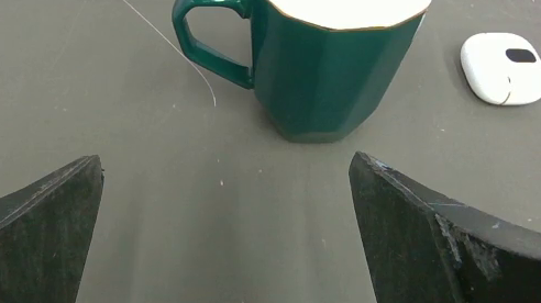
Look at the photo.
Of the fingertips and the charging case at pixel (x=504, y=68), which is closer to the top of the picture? The charging case at pixel (x=504, y=68)
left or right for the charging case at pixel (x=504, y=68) Right
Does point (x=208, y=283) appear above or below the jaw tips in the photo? Below
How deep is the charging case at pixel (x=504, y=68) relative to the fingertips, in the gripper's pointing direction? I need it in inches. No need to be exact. 4 in
